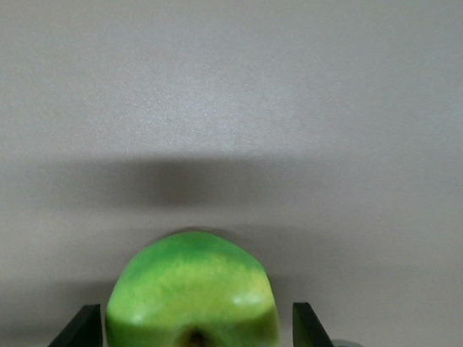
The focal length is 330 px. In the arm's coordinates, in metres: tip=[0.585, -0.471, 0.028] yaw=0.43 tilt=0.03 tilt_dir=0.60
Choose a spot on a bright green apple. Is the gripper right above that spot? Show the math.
Bright green apple: at (192, 319)
Going straight down, the gripper lands at: (197, 309)
Error right in the image: about -0.001 m
Error up in the image: about 0.010 m, after correcting for the viewing angle (in raw pixels, the point is below the landing spot)
Image right, in the arm's axes = (cos(yaw), sin(yaw)) = (cos(0.43), sin(0.43)) = (0.909, 0.417)
Image up, in the arm's axes = (-sin(yaw), cos(yaw)) = (-0.417, 0.909)
Move = error right * image right + error up * image up = -0.001 * (0.909, 0.417) + 0.010 * (-0.417, 0.909) = (-0.005, 0.009) m
Target = tip + move = (0.585, -0.471) + (-0.005, 0.009) = (0.580, -0.462) m
Length of the move = sqrt((-0.005)^2 + 0.009^2) = 0.010 m
Lined up (within 0.02 m)? 0.010 < 0.02, so yes
